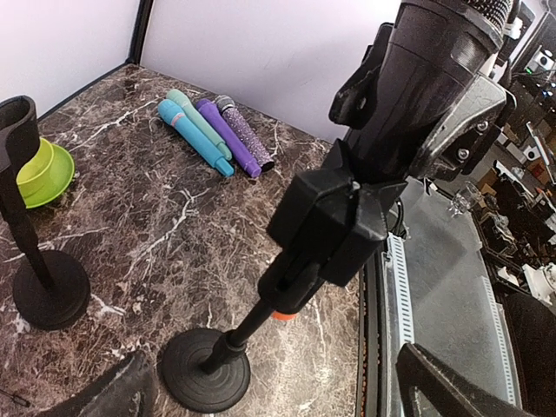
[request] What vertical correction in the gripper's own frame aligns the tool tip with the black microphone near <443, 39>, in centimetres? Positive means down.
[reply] -11.7
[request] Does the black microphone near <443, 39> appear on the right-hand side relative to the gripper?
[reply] Yep.
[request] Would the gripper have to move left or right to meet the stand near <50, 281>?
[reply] left
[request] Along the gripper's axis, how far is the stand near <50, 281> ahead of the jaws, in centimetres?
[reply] 16.1
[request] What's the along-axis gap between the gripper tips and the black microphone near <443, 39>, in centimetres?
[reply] 7.5
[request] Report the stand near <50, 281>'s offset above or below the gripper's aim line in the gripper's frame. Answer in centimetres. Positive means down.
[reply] 10.8
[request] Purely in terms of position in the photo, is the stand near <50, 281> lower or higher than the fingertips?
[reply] Higher.
